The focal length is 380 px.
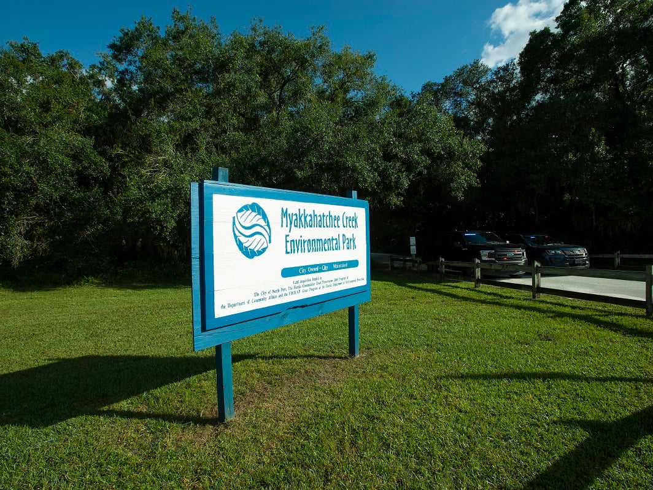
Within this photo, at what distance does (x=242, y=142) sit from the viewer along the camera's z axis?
15.5 metres

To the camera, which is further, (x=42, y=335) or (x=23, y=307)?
(x=23, y=307)

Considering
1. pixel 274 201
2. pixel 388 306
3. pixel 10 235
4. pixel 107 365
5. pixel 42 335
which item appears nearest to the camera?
pixel 274 201

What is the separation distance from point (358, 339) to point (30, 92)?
18057 mm

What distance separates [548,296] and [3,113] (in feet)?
66.7

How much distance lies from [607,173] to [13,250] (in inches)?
946

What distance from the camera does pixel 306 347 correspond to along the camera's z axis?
228 inches

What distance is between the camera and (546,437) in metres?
3.07

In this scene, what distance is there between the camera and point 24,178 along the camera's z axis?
45.8 feet

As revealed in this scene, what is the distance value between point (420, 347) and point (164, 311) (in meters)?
6.49

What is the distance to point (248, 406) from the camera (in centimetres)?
388

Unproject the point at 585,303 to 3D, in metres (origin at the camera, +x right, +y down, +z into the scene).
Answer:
(5.58, 1.25, 8.21)

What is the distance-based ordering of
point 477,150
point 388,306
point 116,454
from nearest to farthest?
1. point 116,454
2. point 388,306
3. point 477,150

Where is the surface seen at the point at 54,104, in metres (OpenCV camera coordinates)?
(-11.48, -5.96, 16.27)

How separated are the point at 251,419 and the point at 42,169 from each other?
15.3m

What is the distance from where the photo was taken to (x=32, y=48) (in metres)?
21.6

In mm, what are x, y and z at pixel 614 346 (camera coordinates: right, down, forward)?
(3961, 1395, 5231)

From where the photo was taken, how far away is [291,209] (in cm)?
423

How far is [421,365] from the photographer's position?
15.7 feet

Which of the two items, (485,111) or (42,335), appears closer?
(42,335)

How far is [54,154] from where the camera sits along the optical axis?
14232mm

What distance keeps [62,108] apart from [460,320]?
59.7 feet

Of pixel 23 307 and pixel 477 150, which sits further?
pixel 477 150
